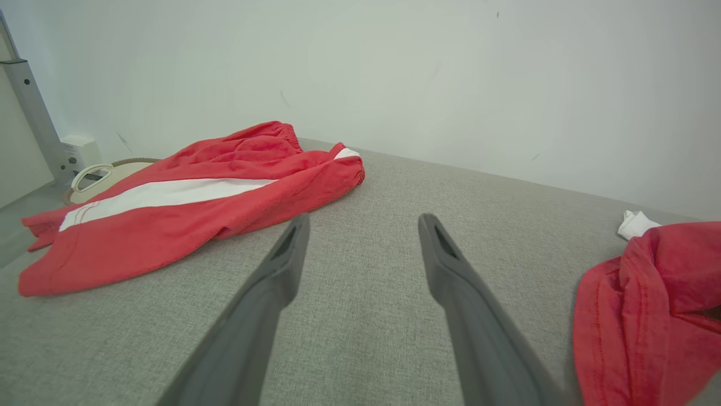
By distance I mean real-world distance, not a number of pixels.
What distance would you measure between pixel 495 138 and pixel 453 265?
23.09 inches

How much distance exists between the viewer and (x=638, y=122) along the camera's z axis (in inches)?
20.78

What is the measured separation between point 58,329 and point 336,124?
1.726 ft

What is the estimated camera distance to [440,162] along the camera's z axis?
2.033 feet

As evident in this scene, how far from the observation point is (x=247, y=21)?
538 mm

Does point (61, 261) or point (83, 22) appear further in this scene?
point (83, 22)

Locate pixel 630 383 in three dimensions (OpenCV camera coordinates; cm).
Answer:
(16.7, 11.6, 15.6)

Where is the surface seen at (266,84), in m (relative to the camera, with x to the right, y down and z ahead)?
(-0.195, -0.233, 0.588)

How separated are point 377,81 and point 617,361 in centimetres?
53.2

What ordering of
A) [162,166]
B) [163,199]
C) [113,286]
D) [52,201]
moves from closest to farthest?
[113,286]
[163,199]
[162,166]
[52,201]

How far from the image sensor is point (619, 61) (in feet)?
1.59

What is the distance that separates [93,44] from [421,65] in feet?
2.41

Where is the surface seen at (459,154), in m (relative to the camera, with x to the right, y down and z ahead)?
(0.224, -0.086, 0.608)

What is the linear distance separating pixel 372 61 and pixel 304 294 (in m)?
0.49

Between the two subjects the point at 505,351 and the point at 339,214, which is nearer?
the point at 505,351

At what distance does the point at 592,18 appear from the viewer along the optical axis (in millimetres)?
462

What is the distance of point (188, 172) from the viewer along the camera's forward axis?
27.5cm

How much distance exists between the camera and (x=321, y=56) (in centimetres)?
55.0

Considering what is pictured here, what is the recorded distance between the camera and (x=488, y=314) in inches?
2.51

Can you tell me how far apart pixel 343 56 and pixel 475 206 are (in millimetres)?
401

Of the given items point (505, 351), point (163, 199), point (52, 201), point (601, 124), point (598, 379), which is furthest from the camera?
point (52, 201)

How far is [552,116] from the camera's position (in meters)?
0.55

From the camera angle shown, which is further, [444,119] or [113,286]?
[444,119]
